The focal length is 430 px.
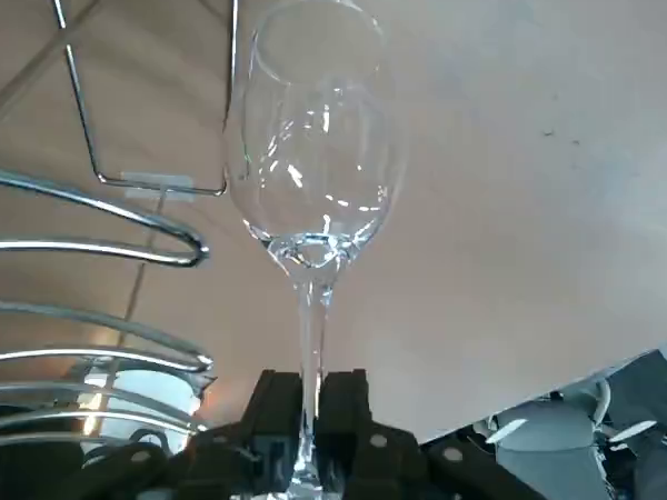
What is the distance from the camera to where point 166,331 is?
604 millimetres

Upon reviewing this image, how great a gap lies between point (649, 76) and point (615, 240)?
22.4cm

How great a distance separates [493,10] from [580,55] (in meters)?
0.090

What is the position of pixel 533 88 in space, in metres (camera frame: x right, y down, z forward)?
(0.172, -0.139, 0.366)

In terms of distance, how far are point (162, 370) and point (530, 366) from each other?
628 mm

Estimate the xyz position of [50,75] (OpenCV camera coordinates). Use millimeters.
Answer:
(-216, -134, 332)

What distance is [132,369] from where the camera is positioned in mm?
654

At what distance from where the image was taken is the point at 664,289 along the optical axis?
61.2cm

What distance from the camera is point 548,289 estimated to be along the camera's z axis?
23.25 inches

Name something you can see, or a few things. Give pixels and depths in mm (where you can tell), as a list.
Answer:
- goblet (317,173)
- holder (150,185): 413 mm

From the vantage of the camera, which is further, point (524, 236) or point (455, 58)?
point (524, 236)

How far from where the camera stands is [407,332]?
25.48 inches

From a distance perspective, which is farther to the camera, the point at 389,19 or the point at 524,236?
the point at 524,236

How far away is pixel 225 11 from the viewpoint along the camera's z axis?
0.306 meters

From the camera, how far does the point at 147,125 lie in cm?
36.8

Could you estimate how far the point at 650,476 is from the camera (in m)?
1.582

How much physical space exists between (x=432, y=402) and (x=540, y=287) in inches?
15.04

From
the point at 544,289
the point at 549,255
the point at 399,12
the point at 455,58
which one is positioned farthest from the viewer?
the point at 544,289
